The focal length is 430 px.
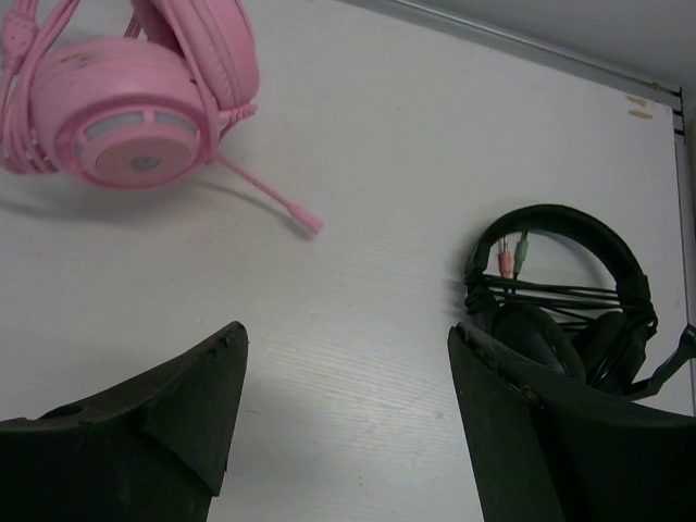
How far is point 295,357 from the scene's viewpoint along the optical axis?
343 mm

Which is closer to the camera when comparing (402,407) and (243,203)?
(402,407)

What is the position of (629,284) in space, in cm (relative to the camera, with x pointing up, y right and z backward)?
(-1.8, 24.5, -37.7)

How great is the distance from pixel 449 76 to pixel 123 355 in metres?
0.41

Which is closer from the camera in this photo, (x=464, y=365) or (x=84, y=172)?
(x=464, y=365)

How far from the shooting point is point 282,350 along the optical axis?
34.2 centimetres

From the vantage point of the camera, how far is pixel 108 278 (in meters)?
0.33

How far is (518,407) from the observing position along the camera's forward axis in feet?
0.28

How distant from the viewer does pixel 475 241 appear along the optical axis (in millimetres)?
404

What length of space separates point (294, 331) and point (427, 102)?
27.1cm

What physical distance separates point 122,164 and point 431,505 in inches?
12.85

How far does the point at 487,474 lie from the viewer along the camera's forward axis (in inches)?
4.23

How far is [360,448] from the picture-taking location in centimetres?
33.1

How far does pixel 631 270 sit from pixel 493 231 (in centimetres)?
12.8

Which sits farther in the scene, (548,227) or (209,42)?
(548,227)

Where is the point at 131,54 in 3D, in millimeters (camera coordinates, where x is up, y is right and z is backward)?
(112, -119, -227)

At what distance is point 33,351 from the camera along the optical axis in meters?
0.31
